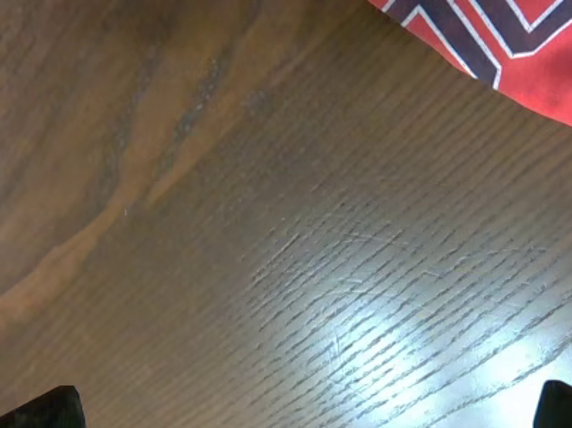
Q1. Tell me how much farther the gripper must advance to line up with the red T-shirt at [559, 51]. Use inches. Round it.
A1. 4 in.

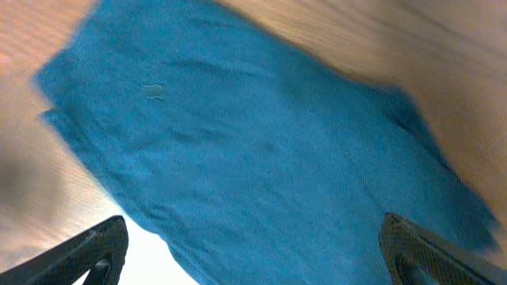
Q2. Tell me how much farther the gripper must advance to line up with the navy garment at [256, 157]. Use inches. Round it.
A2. 7 in.

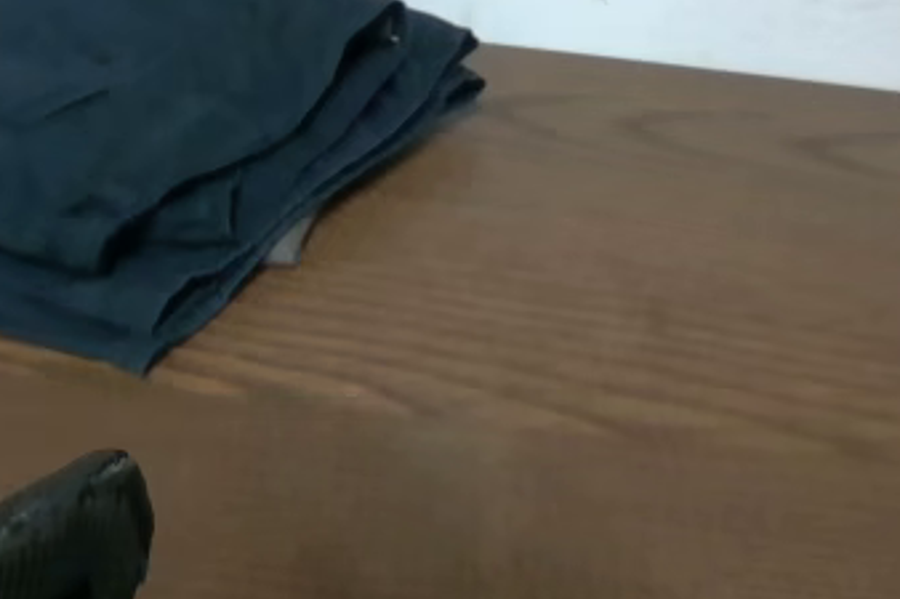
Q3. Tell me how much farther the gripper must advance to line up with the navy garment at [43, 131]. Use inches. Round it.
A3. 11 in.

